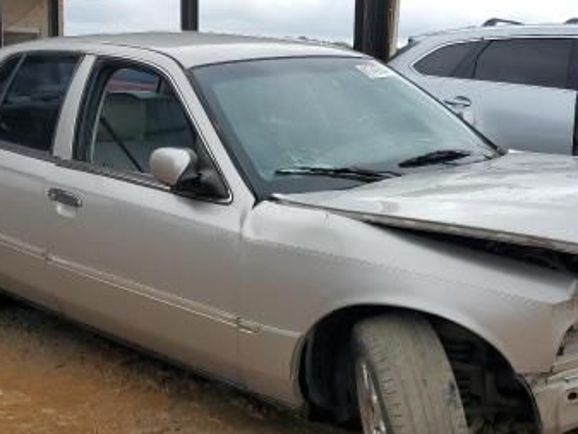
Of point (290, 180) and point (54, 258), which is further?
point (54, 258)

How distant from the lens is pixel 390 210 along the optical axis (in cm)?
302

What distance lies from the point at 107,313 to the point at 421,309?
5.36 feet

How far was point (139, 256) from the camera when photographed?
3.75 m

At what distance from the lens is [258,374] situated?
3.40 metres

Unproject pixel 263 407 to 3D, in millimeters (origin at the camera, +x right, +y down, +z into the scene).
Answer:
(-108, 803, 3988)

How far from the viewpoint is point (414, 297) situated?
288 cm

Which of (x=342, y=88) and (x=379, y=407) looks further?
(x=342, y=88)

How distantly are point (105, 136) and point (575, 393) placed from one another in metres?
2.34

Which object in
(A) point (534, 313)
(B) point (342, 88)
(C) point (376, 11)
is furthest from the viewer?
(C) point (376, 11)

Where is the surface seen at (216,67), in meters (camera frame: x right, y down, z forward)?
(-0.29, -0.61, 3.93)

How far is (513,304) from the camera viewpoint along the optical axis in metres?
2.72

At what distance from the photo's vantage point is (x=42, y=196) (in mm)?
4256

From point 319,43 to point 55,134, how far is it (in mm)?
1311

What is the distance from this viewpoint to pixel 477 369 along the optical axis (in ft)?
10.1

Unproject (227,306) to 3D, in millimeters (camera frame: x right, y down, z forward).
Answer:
(-221, 322, 3427)

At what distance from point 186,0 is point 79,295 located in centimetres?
1125

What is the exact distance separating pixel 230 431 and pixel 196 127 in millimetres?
1198

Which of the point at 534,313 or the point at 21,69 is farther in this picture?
the point at 21,69

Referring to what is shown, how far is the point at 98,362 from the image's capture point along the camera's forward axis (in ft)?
14.9

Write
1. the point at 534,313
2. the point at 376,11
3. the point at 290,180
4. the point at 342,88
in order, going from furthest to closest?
the point at 376,11
the point at 342,88
the point at 290,180
the point at 534,313

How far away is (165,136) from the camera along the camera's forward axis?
4032mm

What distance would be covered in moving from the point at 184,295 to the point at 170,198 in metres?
0.38
